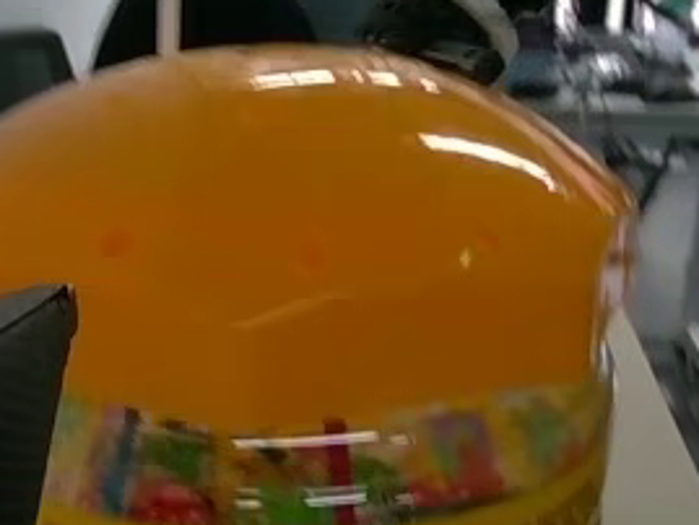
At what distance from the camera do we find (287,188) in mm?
152

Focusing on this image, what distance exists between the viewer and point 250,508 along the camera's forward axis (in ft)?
0.493

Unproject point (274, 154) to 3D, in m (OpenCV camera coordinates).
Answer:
(-0.012, -0.016, 0.157)

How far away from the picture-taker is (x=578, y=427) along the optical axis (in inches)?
6.51

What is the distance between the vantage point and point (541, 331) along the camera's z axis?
15.7 cm

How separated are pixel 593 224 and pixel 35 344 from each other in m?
0.106

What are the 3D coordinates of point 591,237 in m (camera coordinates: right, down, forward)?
(0.039, -0.004, 0.169)

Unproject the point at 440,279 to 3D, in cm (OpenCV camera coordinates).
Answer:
(1.3, 0.3, 14.9)

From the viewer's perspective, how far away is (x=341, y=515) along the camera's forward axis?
0.151 metres

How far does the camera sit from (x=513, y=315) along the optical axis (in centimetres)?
15.4

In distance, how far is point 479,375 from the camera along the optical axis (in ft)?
0.505

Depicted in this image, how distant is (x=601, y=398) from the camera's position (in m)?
0.171

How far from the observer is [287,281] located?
0.144 meters
